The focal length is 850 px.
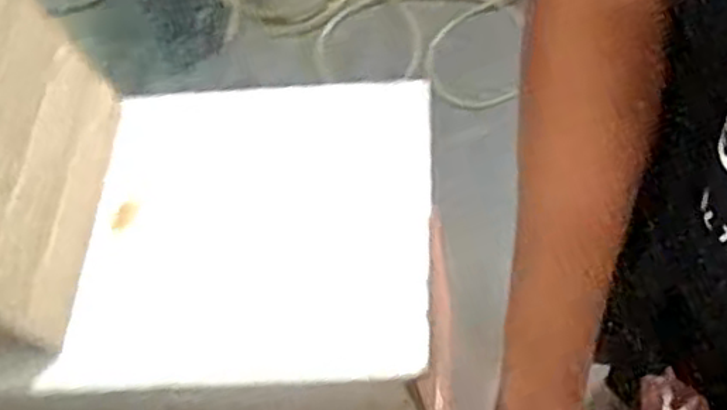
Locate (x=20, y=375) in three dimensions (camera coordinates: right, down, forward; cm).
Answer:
(-36.5, 17.9, 96.1)

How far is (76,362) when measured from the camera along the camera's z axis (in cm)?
90.8

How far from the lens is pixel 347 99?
1008mm

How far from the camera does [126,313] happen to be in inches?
36.65

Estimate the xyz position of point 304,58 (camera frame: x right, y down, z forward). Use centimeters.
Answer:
(-13.7, -34.0, 196.3)

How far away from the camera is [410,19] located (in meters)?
1.889

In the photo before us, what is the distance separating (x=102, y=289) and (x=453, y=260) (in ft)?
2.857

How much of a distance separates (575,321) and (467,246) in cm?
117.5

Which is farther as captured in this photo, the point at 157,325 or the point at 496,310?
the point at 496,310

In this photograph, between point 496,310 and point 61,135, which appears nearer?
point 61,135

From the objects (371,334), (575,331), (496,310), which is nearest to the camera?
(575,331)

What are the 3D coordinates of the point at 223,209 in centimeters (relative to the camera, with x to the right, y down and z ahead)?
(-16.0, 0.4, 99.9)

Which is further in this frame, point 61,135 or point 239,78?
point 239,78

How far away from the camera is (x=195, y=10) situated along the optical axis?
200.6cm

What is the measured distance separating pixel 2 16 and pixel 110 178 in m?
0.227

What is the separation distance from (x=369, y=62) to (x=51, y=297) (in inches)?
45.86

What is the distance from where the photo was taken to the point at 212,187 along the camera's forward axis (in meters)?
1.011

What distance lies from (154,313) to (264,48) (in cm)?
113.3

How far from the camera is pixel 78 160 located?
981 millimetres

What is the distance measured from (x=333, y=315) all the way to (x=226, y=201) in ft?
0.651

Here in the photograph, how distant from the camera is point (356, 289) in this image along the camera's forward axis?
918 millimetres

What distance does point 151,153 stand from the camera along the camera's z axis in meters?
1.021

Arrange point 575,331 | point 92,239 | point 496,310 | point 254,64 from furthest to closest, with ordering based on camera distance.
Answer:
point 254,64, point 496,310, point 92,239, point 575,331
